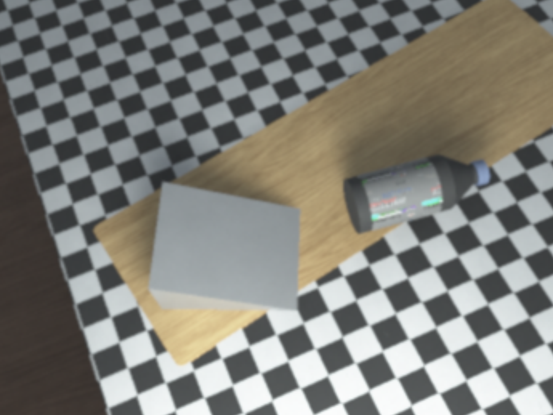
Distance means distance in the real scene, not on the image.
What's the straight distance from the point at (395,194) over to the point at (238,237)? 190 millimeters
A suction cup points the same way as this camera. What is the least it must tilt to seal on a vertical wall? 60 deg
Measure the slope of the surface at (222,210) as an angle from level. 21 deg
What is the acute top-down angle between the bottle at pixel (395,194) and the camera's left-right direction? 15 deg
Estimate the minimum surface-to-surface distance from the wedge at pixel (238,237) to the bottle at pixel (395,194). 57 millimeters
